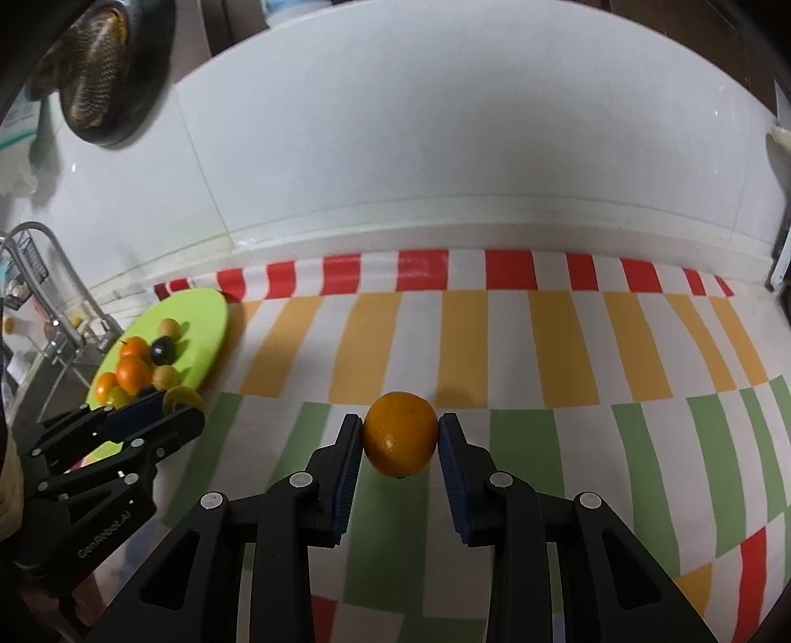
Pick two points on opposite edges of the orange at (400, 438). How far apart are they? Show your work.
True size ≈ 3.4 cm
Endpoints: (400, 391), (400, 477)
Size in pixels = 477 - 391 = 86 px
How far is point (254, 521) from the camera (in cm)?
6.1
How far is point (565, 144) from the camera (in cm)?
18.0
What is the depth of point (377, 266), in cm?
26.1
